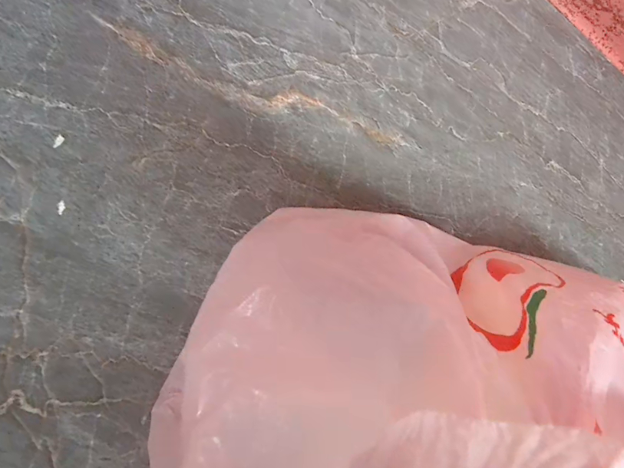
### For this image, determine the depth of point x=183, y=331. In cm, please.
About 23.6 cm.

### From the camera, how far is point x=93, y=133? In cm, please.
About 24.9 cm.

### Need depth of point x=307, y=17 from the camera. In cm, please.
About 32.4 cm.

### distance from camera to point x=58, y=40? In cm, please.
About 25.6 cm.

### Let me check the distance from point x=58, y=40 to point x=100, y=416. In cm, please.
About 16.1 cm.

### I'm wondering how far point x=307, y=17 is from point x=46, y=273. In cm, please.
About 20.2 cm.

